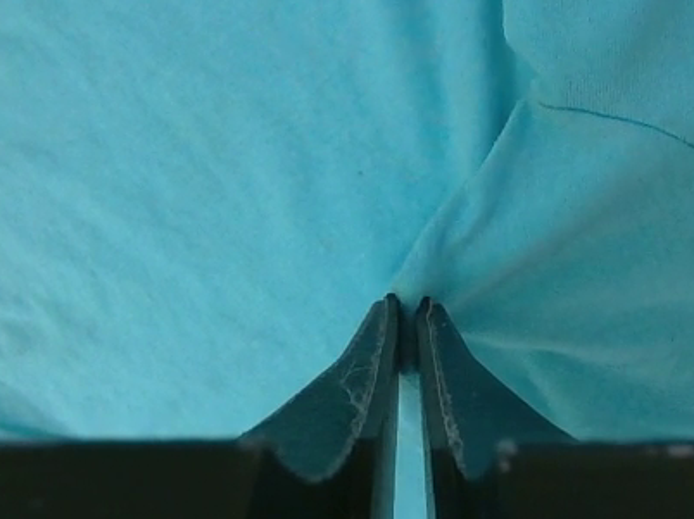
Give a pixel on the teal cloth, and its distance along the optical axis in centimeters. If something is missing from the image, reply "n/a". (x=178, y=68), 16.1 centimetres
